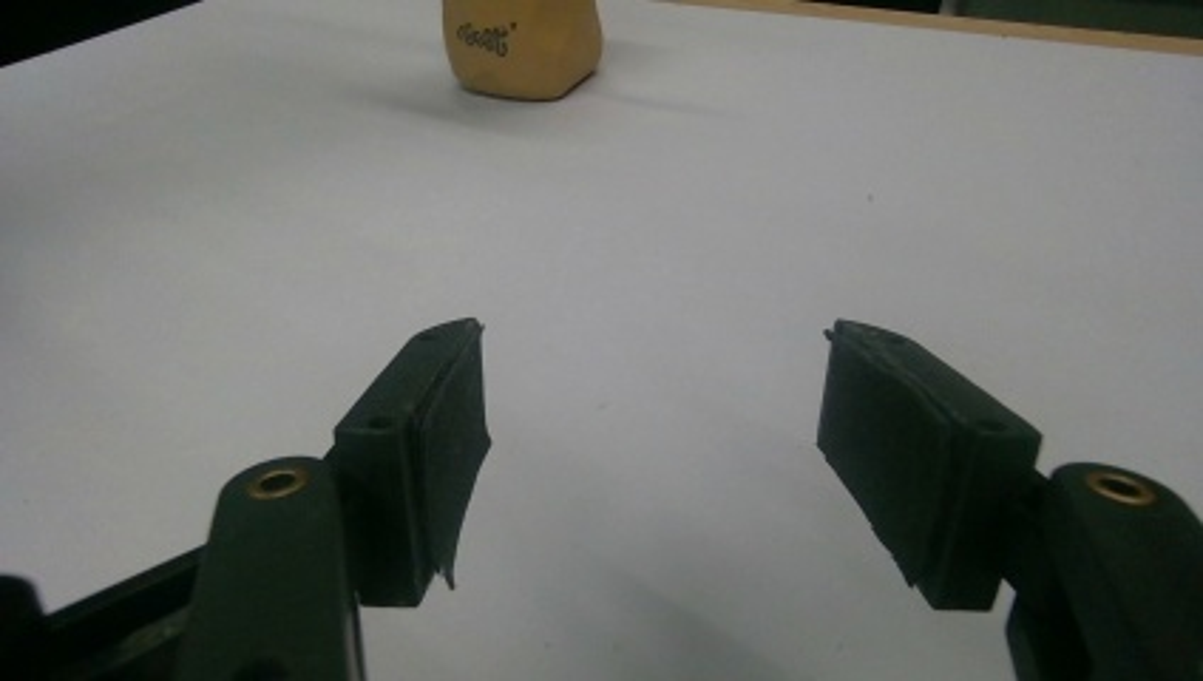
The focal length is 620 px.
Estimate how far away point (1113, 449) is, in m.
0.148
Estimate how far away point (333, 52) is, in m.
0.411
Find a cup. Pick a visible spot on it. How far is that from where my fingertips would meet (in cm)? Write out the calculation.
Where the fingertips would meet: at (649, 376), depth ≈ 11.2 cm
Cup: at (523, 46), depth ≈ 30.0 cm
Forward = object depth − fingertip depth = 30.0 − 11.2 = 18.8 cm
Right of the fingertips ≈ -4.6 cm
Down from the fingertips ≈ -15.0 cm
Distance = √(forward² + right² + down²) = √(18.8² + (-4.6)² + (-15.0)²) = 24.5 cm
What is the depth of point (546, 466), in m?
0.160
